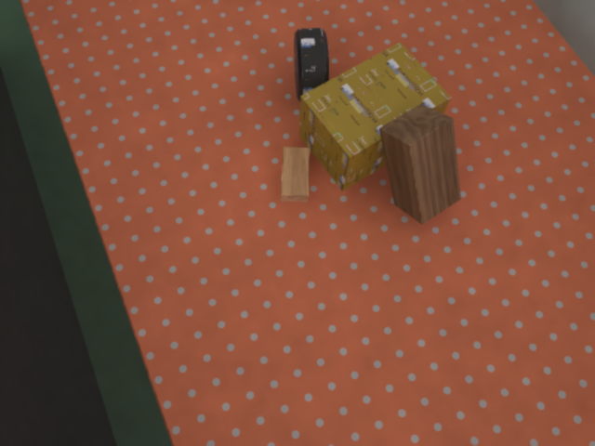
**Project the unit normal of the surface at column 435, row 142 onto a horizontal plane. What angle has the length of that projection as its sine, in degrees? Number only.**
60

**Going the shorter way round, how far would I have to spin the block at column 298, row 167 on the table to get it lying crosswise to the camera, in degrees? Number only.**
88

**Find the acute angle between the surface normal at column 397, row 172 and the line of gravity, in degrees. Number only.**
90

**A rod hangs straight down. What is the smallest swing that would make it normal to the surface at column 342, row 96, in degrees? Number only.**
0

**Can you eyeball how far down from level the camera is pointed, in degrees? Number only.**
67

